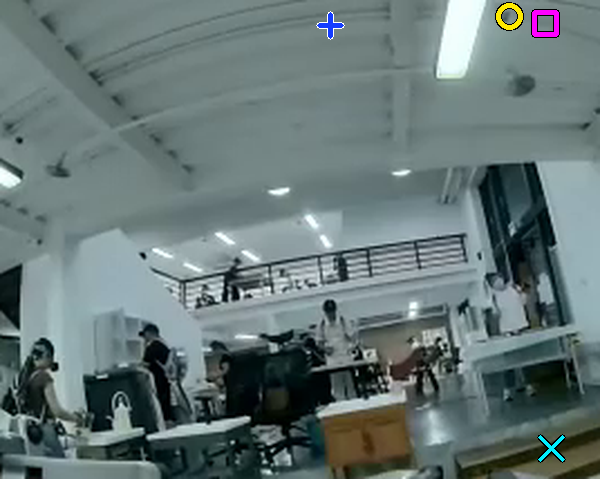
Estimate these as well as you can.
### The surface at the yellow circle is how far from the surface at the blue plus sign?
around 3.6 feet

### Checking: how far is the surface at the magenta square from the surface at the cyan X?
around 9.9 feet

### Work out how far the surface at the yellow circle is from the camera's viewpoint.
around 5.5 feet

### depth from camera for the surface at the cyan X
around 5.3 feet

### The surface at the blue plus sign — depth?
around 6.5 feet

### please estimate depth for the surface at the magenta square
around 5.4 feet

